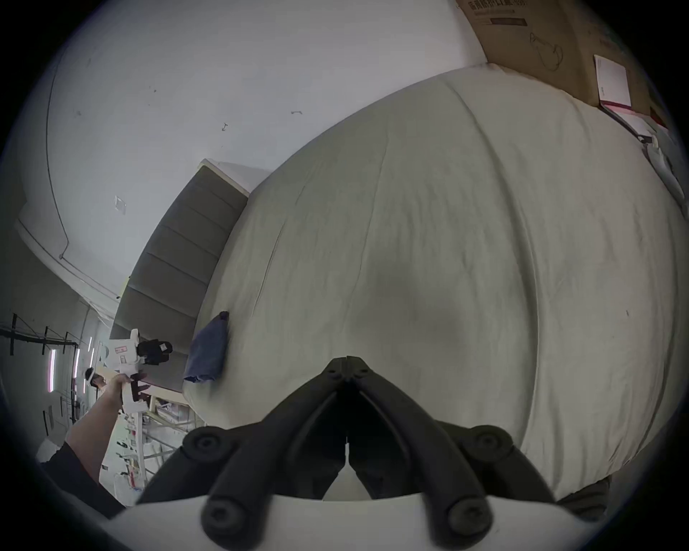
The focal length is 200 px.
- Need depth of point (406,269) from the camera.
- about 9.8 inches
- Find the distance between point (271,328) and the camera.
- about 14.2 inches
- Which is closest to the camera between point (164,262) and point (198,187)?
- point (164,262)
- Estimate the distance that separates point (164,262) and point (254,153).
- about 28.6 inches
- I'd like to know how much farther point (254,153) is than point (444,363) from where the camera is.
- about 29.4 inches
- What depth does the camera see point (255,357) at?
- about 14.0 inches
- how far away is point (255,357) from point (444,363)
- about 13.2 inches
